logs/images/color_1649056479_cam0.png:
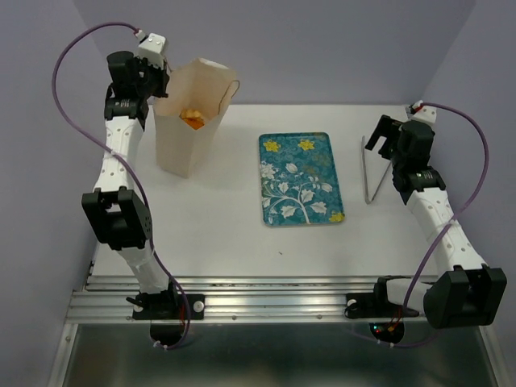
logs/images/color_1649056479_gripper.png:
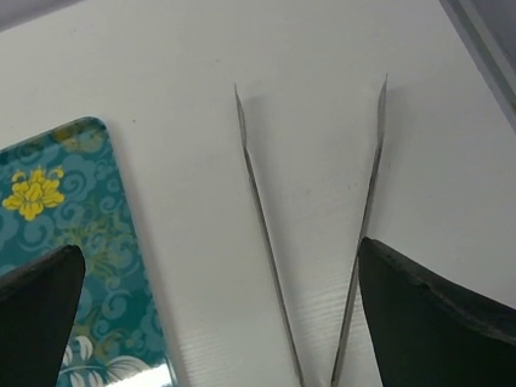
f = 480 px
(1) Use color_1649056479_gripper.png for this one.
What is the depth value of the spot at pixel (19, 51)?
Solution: It's about 499 millimetres away.
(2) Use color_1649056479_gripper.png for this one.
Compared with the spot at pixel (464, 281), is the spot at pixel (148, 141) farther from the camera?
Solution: yes
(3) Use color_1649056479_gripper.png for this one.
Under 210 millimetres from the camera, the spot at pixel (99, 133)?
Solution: no
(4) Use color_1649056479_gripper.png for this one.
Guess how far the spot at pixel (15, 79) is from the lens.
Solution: It's 487 millimetres away.
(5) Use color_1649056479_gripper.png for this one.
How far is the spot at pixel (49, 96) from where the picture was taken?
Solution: Somewhere near 474 millimetres.
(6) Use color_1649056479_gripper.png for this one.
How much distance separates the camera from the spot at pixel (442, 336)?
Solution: It's roughly 91 millimetres from the lens.
